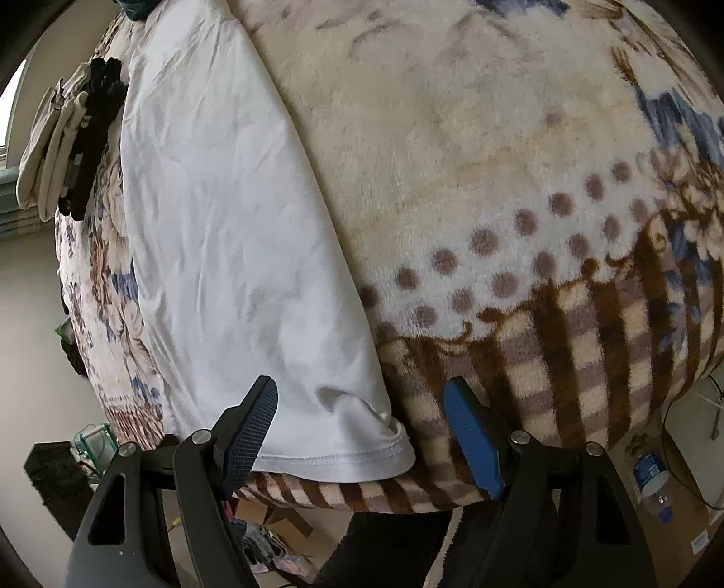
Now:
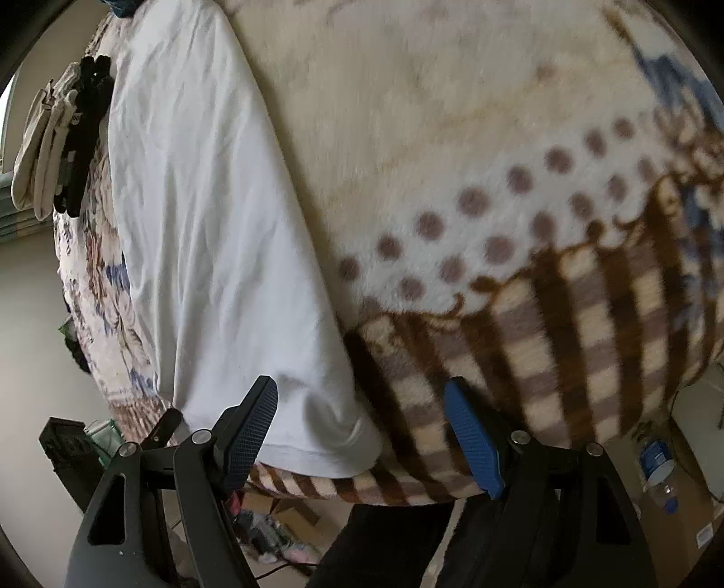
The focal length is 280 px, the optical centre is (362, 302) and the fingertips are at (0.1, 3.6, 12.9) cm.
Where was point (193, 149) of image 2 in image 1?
[215, 166]
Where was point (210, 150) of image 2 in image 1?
[234, 169]
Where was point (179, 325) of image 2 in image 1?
[197, 339]
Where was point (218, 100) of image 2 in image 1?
[241, 120]
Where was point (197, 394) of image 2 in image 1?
[212, 406]
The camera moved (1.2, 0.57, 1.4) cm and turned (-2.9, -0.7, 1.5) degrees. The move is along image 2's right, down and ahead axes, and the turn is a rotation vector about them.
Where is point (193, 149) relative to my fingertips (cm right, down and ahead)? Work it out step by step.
Same point in image 1: (215, 166)
Lens distortion: too large to triangulate
Estimated depth ≈ 15.9 cm
Right of the camera ≈ -12.8 cm
Down from the camera ≈ -11.6 cm
Offset = (right, down, depth) - fingertips = (-12.8, -11.6, 15.9) - (0.1, 3.6, 12.9) = (-12.9, -15.2, 3.0) cm
Would the fingertips close on that exact spot? no
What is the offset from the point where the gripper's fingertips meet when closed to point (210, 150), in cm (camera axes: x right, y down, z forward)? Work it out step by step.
Same point in image 1: (234, 169)
Lens distortion: too large to triangulate
Estimated depth ≈ 15.1 cm
Right of the camera ≈ -10.5 cm
Down from the camera ≈ -10.6 cm
Offset = (right, down, depth) - fingertips = (-10.5, -10.6, 15.1) - (0.1, 3.6, 12.9) = (-10.6, -14.2, 2.2) cm
Would the fingertips close on that exact spot? no
